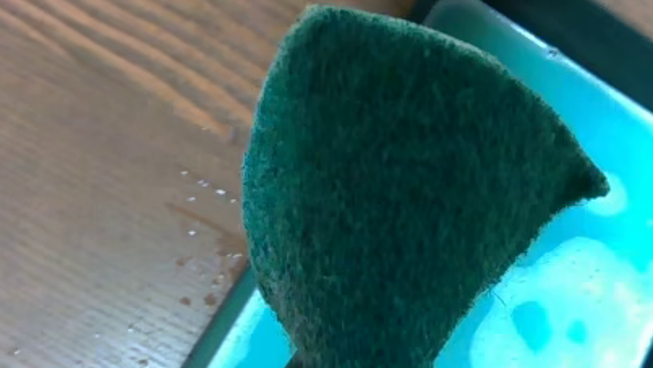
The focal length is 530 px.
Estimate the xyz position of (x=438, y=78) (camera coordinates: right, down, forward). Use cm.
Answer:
(1.6, -1.5, 7.6)

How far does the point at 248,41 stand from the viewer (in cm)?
24.7

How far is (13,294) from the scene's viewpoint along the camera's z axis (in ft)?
0.731

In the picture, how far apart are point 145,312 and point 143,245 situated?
28 millimetres

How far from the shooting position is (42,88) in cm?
23.5

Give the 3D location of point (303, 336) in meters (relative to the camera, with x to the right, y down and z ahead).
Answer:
(-0.003, 0.021, 0.072)

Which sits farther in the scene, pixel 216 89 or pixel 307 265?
pixel 216 89

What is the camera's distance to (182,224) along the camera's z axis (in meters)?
0.233

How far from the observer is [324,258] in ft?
0.234

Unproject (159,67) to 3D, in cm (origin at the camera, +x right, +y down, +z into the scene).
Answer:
(-7.4, -5.2, 24.1)

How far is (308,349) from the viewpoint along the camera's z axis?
7.1cm

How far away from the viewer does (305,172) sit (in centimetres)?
7.4

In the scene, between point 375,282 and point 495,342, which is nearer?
point 375,282

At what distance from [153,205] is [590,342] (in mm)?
209

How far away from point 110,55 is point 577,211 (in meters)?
0.228

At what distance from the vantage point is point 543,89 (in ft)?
0.826

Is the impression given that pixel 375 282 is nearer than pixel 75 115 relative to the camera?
Yes

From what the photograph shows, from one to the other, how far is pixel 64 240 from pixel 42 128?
4.9cm

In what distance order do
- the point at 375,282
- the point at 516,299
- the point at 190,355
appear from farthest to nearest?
the point at 516,299, the point at 190,355, the point at 375,282

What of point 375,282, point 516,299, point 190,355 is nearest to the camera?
point 375,282

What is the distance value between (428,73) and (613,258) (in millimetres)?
214

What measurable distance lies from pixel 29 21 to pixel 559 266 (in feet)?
0.868

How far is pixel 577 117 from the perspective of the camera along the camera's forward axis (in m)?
0.252
